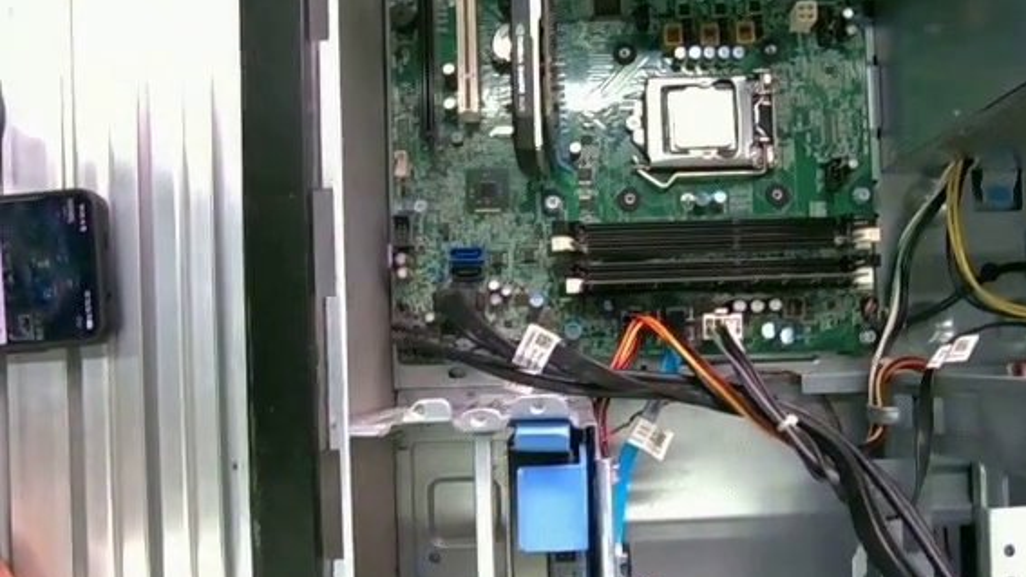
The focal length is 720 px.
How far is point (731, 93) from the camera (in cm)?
36.3
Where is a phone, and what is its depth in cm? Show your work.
Pixel: (55, 232)
Opposite edges: (56, 346), (57, 190)
Span in the image = sqrt((57 - 56)^2 + (346 - 190)^2) = 156 px
Physical span: about 8.0 cm
Depth = focal length * physical span / span in the image = 720 * 8.0 / 156 = 36.9 cm
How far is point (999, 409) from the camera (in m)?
0.266
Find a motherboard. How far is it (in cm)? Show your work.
Pixel: (628, 87)
Opposite edges: (391, 131), (871, 131)
Span in the image = 871 - 391 = 480 px
Physical span: about 24.6 cm
Depth = focal length * physical span / span in the image = 720 * 24.6 / 480 = 36.9 cm
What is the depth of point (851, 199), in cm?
36.6
